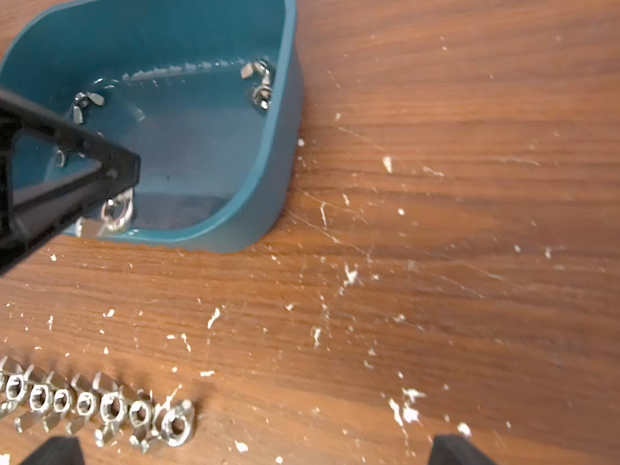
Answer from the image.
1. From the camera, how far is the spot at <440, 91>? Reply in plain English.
The range from the camera to the spot at <440, 91> is 25.1 cm.
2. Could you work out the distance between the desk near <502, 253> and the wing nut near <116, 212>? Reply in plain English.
Between the desk near <502, 253> and the wing nut near <116, 212>, the distance is 20.0 cm.
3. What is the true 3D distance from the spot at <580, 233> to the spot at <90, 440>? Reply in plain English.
The distance of the spot at <580, 233> from the spot at <90, 440> is about 30.4 cm.
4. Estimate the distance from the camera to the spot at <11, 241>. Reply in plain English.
Seen from the camera, the spot at <11, 241> lies at a depth of 12.6 cm.
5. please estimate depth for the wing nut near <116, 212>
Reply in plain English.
The wing nut near <116, 212> is at a depth of 18.8 cm.
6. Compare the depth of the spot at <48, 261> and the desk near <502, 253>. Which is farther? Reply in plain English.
Out of the spot at <48, 261> and the desk near <502, 253>, the one further from the camera is the spot at <48, 261>.
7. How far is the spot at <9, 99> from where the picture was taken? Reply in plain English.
The distance from the camera to the spot at <9, 99> is 11.1 cm.
